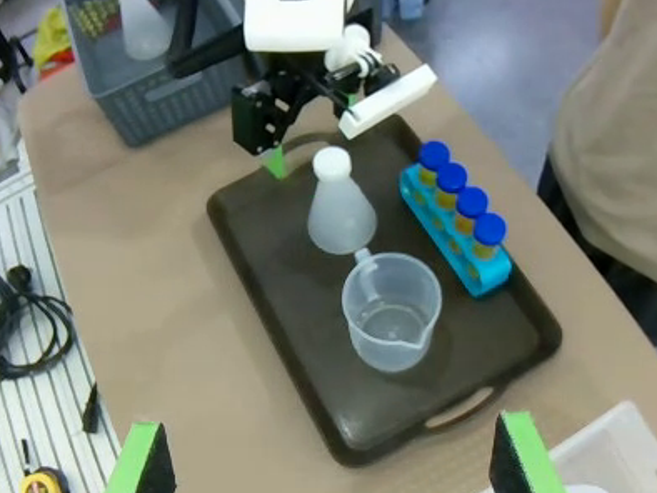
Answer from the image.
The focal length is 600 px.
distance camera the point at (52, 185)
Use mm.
It's 844 mm away.
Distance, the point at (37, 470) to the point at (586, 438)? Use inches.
My estimate is 27.9 in.
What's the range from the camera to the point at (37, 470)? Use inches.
Looks like 29.5 in.
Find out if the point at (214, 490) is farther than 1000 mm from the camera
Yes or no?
No
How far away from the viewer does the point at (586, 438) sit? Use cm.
It's roughly 53.5 cm from the lens.
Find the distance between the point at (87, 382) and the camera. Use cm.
Roughly 83.5 cm.
